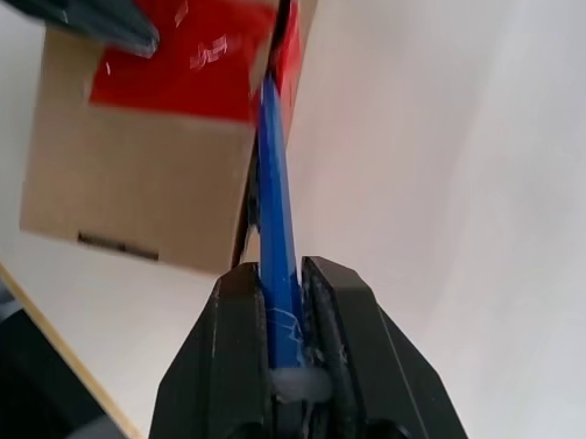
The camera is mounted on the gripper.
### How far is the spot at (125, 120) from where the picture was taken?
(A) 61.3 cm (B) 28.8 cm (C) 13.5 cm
(C) 13.5 cm

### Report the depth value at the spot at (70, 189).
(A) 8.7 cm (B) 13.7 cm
(B) 13.7 cm

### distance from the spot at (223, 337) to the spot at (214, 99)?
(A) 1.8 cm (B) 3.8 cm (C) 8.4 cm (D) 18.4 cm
(C) 8.4 cm

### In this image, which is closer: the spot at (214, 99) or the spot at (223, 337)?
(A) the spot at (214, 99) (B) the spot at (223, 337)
(B) the spot at (223, 337)

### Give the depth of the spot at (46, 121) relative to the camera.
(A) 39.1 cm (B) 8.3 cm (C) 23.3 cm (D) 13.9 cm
(D) 13.9 cm

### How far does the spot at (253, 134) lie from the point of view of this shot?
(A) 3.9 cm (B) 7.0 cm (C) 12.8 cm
(C) 12.8 cm

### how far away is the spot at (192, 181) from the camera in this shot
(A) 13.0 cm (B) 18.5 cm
(A) 13.0 cm

